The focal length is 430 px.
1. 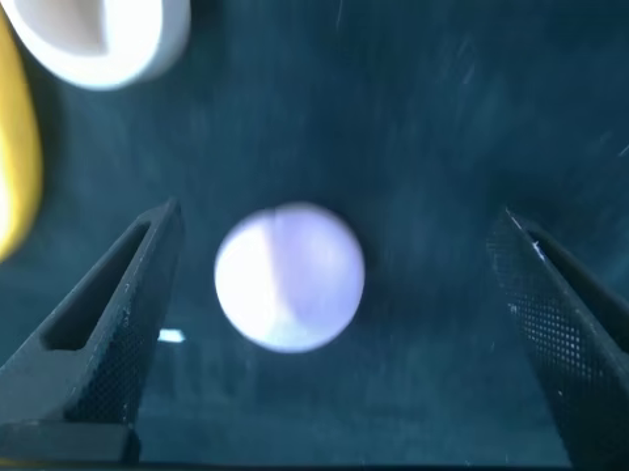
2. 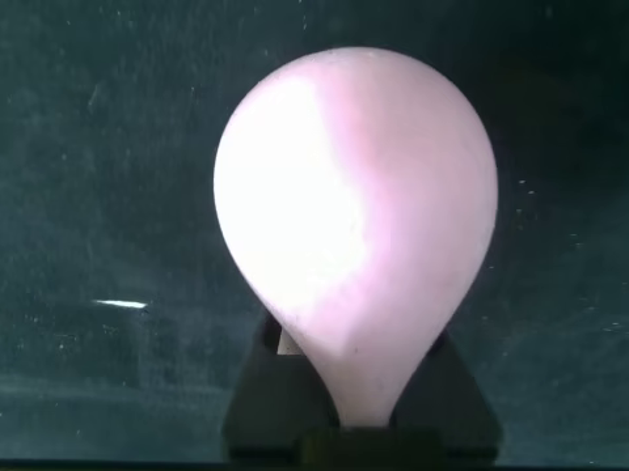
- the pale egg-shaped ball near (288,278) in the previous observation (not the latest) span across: 6.7 cm
